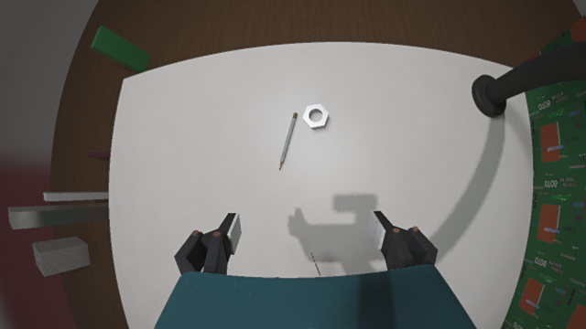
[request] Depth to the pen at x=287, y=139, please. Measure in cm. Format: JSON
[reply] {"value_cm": 38.8}
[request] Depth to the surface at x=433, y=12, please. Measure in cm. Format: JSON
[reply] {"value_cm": 120.8}
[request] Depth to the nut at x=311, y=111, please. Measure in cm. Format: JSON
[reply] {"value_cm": 38.1}
